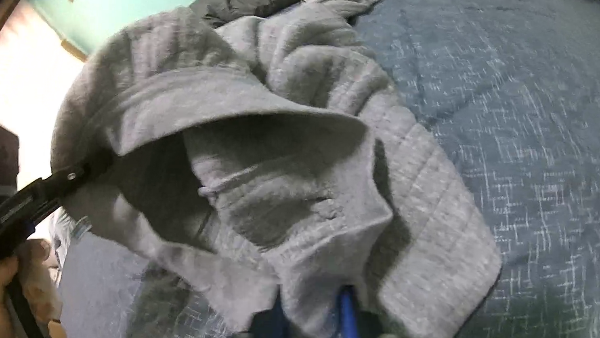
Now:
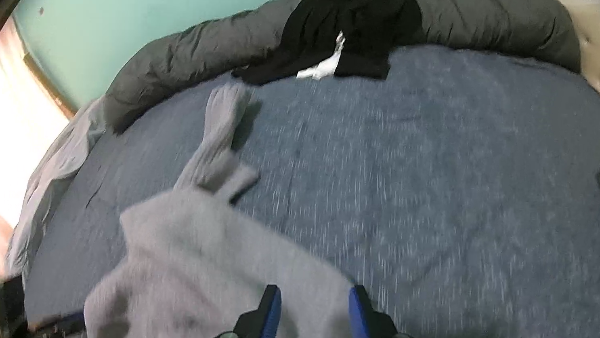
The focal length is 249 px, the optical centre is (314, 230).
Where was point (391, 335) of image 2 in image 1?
on the gripper
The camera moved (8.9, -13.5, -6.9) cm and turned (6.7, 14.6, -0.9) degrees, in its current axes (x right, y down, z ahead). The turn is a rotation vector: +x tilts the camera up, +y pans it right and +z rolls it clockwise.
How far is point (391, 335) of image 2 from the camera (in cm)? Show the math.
Same point in image 1: it moves with the camera, so can't triangulate
Estimated depth ≈ 8.2 cm
